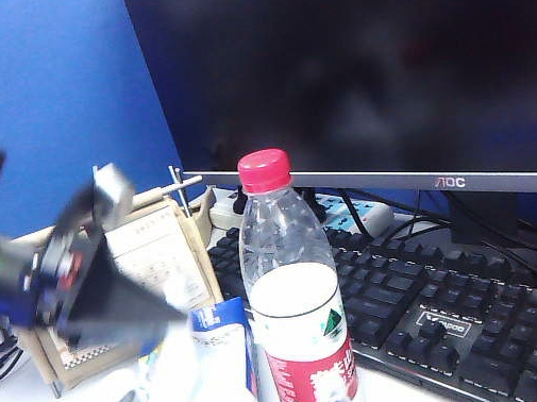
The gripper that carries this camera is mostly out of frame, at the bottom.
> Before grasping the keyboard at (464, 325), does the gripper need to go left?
No
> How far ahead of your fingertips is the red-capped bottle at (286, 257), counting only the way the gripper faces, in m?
About 0.180m along the axis.
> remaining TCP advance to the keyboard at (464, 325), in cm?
Something like 22.7cm.
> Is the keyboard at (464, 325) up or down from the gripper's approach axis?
Move the gripper down.
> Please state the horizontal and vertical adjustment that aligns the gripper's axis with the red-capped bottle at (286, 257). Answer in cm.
Shift 1.2cm to the right and 10.4cm down.
